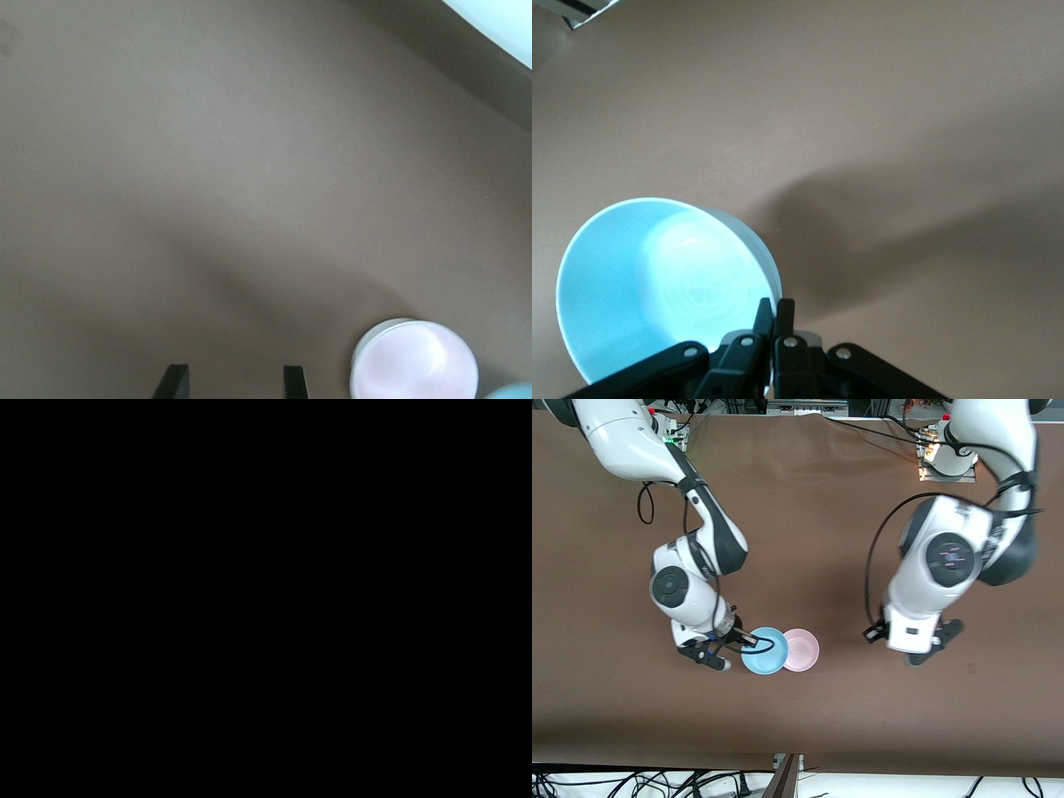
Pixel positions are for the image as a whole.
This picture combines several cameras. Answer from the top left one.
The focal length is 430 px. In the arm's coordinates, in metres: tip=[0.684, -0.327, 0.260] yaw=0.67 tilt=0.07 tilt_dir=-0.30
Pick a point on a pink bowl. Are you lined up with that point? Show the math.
Pink bowl: at (414, 379)
Going straight down, the gripper lands at: (240, 249)
Gap right in the image ≈ 0.172 m
Gap up in the image ≈ -0.136 m
Image right, in the arm's axes = (cos(yaw), sin(yaw)) = (cos(0.67), sin(0.67)) = (0.784, 0.621)
Image up, in the arm's axes = (-sin(yaw), cos(yaw)) = (-0.621, 0.784)
Move = gap right × image right + gap up × image up = 0.172 × (0.784, 0.621) + (-0.136) × (-0.621, 0.784) = (0.219, 0.000) m
Target = tip + move = (0.684, -0.327) + (0.219, 0.000) = (0.903, -0.327) m
Distance to move = √(0.219² + 0.000²) = 0.219 m
Lined up (within 0.02 m)? 0.219 ≥ 0.02, so no
